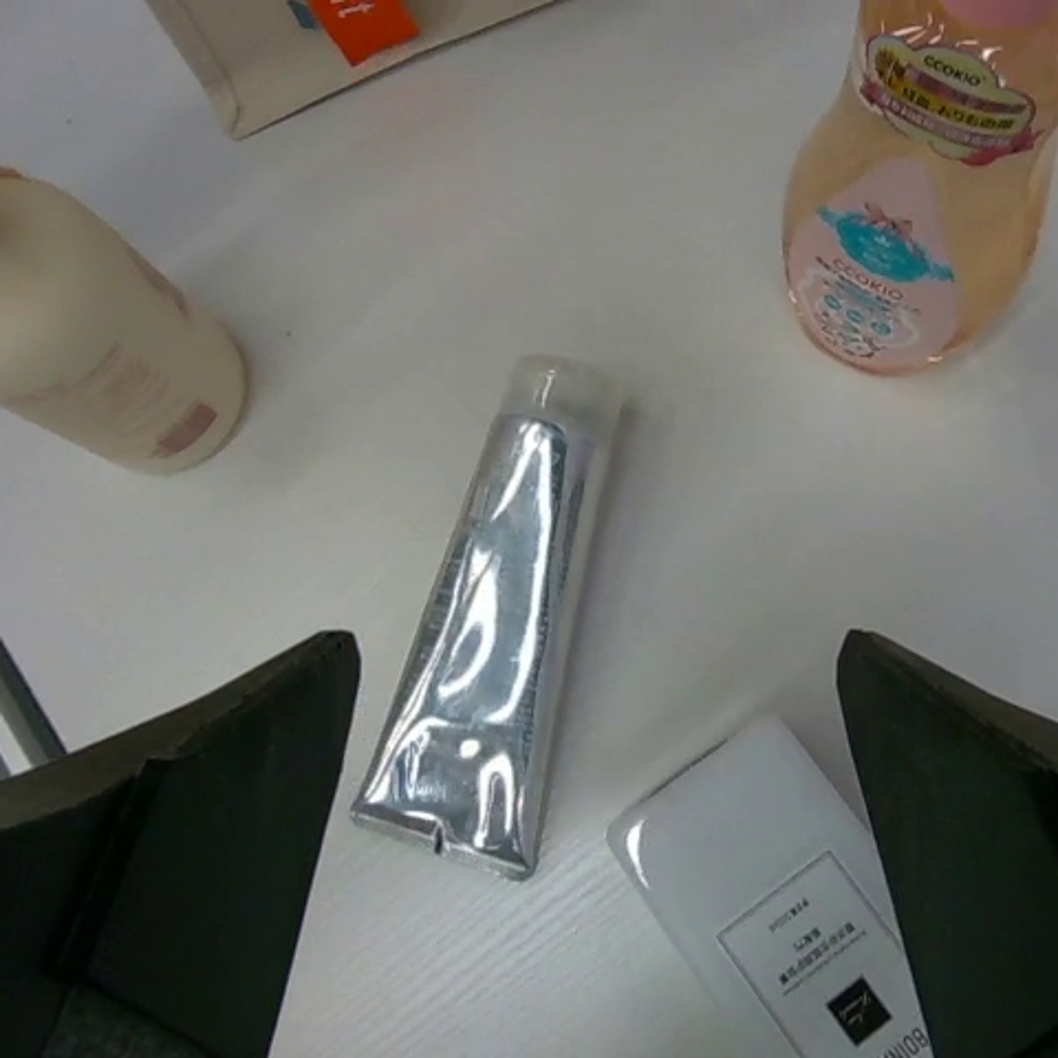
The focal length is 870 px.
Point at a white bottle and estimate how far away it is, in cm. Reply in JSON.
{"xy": [25, 303], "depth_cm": 27.7}
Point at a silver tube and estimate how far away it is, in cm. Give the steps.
Position in the image: (455, 783)
Endpoints: (439, 851), (609, 381)
Span in pixels = √((609 - 439)² + (851 - 381)²) = 500 px
Physical span ≈ 19.4 cm
Distance = focal length · physical span / span in pixels = 870 · 19.4 / 500 = 33.8 cm
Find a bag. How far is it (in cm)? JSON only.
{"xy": [265, 56], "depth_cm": 40.6}
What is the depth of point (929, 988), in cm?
11.0
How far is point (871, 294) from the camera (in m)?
0.31
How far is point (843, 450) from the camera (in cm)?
36.1
